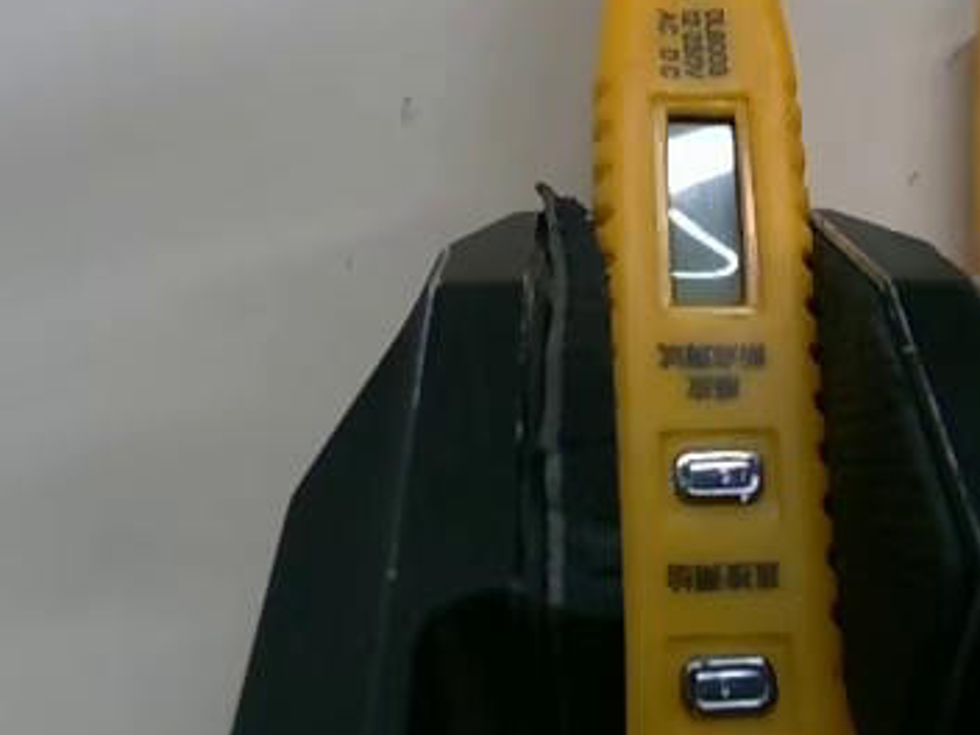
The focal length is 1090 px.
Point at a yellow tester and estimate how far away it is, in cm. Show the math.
Location: (700, 204)
Opposite edges: (597, 221), (805, 209)
Size in pixels = √((805 − 597)² + (221 − 209)²) = 208 px
Real size ≈ 1.7 cm
Depth = focal length × real size ÷ size in pixels = 1090 × 1.7 ÷ 208 = 8.9 cm
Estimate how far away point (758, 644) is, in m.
0.075
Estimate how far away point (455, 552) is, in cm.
5.8
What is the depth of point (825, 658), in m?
0.074
